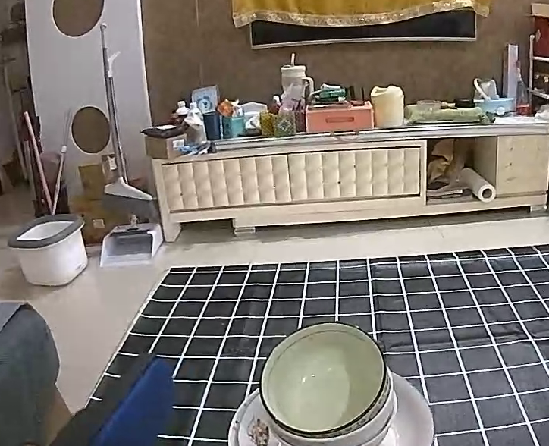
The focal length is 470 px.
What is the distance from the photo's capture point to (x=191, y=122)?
187.5cm

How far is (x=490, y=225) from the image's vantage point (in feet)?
5.954

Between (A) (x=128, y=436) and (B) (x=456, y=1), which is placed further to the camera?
(B) (x=456, y=1)

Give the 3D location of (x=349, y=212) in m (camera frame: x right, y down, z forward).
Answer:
(0.311, -0.046, 1.924)

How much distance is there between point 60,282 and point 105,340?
48.5 centimetres

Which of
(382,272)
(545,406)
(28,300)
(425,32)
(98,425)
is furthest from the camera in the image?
(425,32)

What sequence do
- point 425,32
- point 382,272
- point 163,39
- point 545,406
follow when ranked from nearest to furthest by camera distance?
point 545,406
point 382,272
point 425,32
point 163,39

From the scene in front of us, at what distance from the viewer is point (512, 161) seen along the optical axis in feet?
5.920

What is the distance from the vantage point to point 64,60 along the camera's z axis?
2129 millimetres

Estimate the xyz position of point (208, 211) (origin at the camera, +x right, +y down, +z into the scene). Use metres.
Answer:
(-0.287, -0.050, 1.991)

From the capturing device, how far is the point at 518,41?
1.876 m

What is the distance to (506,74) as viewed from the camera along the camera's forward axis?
1.937 meters

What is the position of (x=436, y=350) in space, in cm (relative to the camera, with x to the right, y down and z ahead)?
(19.6, 16.0, 53.5)

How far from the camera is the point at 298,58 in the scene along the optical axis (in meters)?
2.042

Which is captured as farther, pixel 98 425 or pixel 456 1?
pixel 456 1

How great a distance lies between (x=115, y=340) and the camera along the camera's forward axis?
1382mm

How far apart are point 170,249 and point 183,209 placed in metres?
0.179

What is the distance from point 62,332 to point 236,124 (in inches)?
41.46

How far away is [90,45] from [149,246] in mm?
1072

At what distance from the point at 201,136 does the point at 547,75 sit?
1.565 metres

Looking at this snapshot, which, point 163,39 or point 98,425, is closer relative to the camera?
point 98,425

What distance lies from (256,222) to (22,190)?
234.5 cm

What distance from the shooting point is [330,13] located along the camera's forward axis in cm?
188.9
